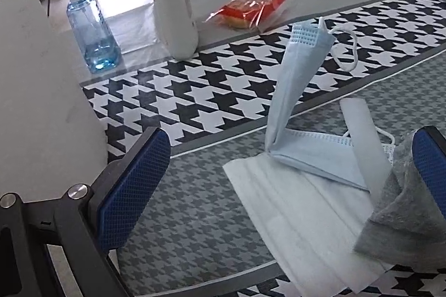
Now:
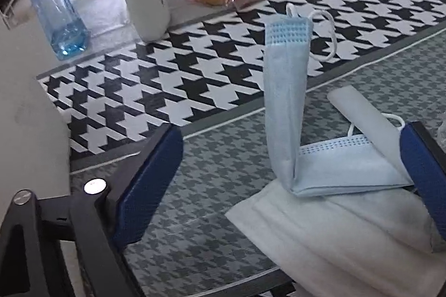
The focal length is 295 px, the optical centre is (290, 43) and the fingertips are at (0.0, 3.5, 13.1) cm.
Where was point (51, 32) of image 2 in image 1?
[85, 47]
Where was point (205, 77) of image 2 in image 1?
[234, 92]
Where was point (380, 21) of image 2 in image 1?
[387, 43]
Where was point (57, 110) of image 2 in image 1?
[96, 118]
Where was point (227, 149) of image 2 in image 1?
[256, 152]
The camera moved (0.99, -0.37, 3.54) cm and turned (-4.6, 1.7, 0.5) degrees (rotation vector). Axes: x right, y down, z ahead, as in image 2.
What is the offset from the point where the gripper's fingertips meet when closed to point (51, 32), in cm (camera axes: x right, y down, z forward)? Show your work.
Match in image 1: (85, 47)
Lens distortion: too large to triangulate
Depth ≈ 23.0 cm
Right of the camera ≈ -24.7 cm
Down from the camera ≈ -1.1 cm
Offset = (right, down, depth) - fingertips = (-24.7, -1.1, 23.0) - (0.0, 3.5, 13.1) = (-24.7, -4.6, 9.9) cm
Would closing now pinch that exact spot? no
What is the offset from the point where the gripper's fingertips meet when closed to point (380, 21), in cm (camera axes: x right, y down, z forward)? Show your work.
Match in image 1: (387, 43)
Lens distortion: small
Corrected for the turn = (387, 43) rotated by (4.6, -1.7, -0.5) degrees = (378, 19)
Disparity in x = 378 - 380 = -2 px, too small to triangulate
Depth ≈ 28.5 cm
Right of the camera ≈ 9.0 cm
Down from the camera ≈ -2.2 cm
Offset = (right, down, depth) - fingertips = (9.0, -2.2, 28.5) - (0.0, 3.5, 13.1) = (9.0, -5.7, 15.4) cm
Would closing now pinch that exact spot? no
